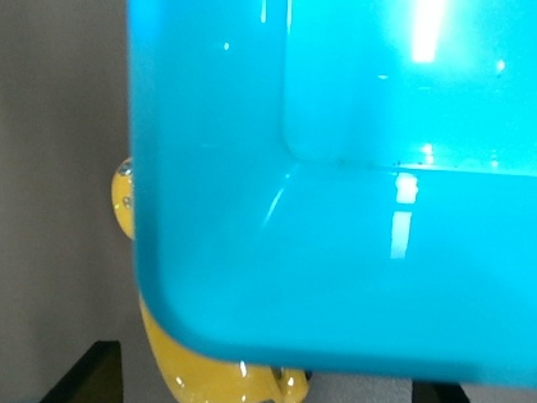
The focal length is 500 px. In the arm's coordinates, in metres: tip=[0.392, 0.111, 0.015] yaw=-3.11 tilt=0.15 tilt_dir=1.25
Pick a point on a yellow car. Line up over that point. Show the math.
Yellow car: pixel (223, 392)
Where the gripper would land: (268, 373)
Gap right in the image ≈ -0.014 m
Gap up in the image ≈ -0.003 m
Image right, in the arm's axes = (cos(yaw), sin(yaw)) = (cos(-3.11), sin(-3.11)) = (-1.000, -0.032)
Image up, in the arm's axes = (-sin(yaw), cos(yaw)) = (0.032, -1.000)
Move = gap right * image right + gap up * image up = -0.014 * (-1.000, -0.032) + (-0.003) * (0.032, -1.000) = (0.014, 0.003) m
Goal = tip + move = (0.392, 0.111) + (0.014, 0.003) = (0.406, 0.114) m
Length of the move = sqrt(0.014^2 + 0.003^2) = 0.014 m
Lined up before moving (within 0.02 m)? 0.014 < 0.02, so yes
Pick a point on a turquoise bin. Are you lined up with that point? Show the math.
Turquoise bin: pixel (418, 87)
Where the gripper would land: (268, 373)
Gap right in the image ≈ 0.050 m
Gap up in the image ≈ 0.091 m
Image right, in the arm's axes = (cos(yaw), sin(yaw)) = (cos(-3.11), sin(-3.11)) = (-1.000, -0.032)
Image up, in the arm's axes = (-sin(yaw), cos(yaw)) = (0.032, -1.000)
Move = gap right * image right + gap up * image up = 0.050 * (-1.000, -0.032) + 0.091 * (0.032, -1.000) = (-0.047, -0.093) m
Goal = tip + move = (0.392, 0.111) + (-0.047, -0.093) = (0.345, 0.018) m
Length of the move = sqrt((-0.047)^2 + (-0.093)^2) = 0.104 m
Lined up (within 0.02 m)? 0.104 >= 0.02, so no
